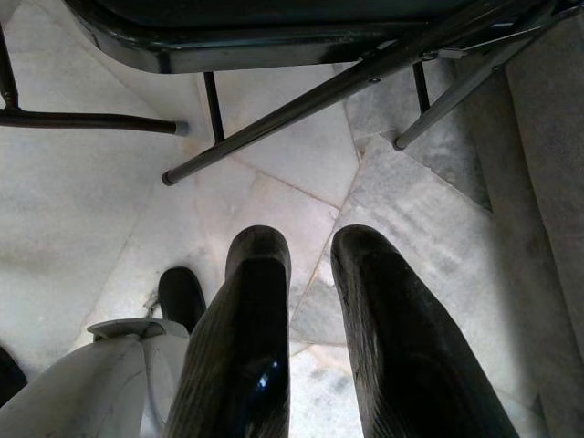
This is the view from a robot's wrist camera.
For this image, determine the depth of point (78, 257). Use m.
0.610
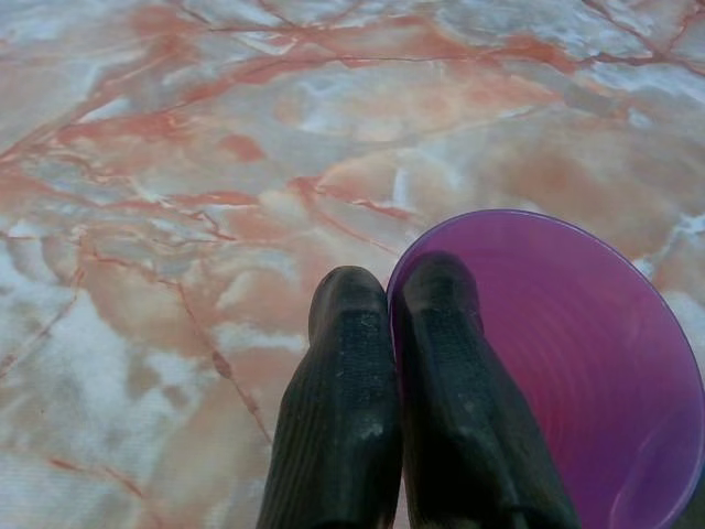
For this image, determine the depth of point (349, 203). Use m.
0.237
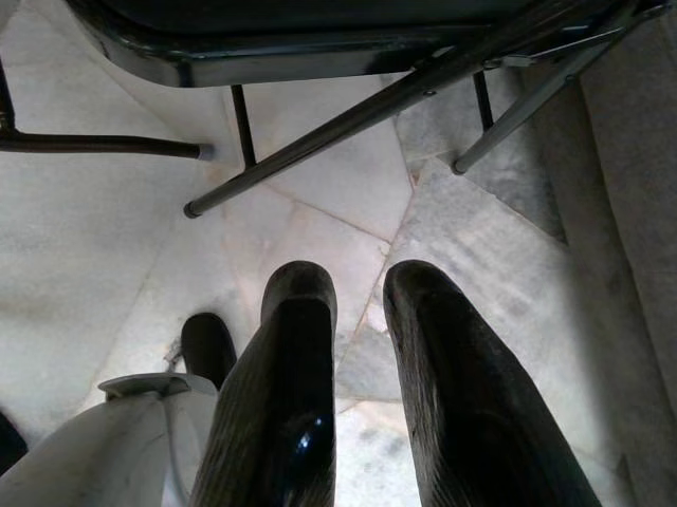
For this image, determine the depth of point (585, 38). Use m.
0.247
